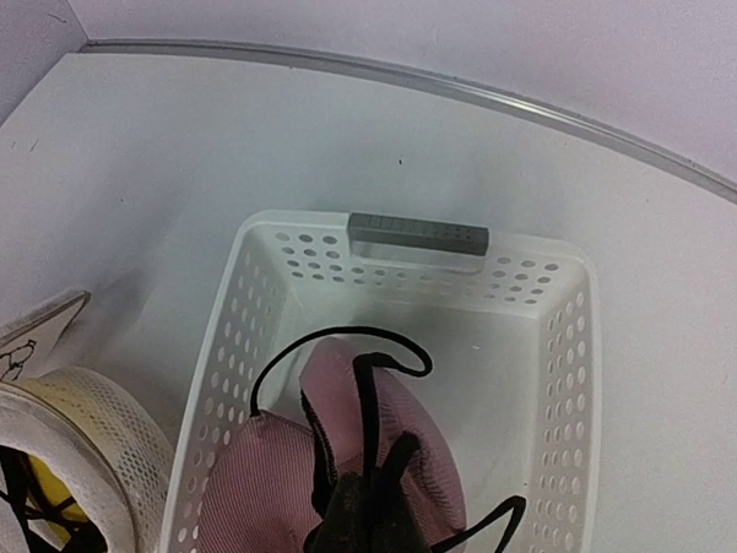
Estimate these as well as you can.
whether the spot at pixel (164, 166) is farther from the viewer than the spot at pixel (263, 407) yep
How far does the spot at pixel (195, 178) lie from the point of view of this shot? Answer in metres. 0.366 m
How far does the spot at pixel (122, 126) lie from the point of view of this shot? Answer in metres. 0.414 m
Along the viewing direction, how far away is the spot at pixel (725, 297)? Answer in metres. 0.281 m
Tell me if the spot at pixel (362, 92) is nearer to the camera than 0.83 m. yep
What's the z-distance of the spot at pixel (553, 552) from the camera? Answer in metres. 0.176 m
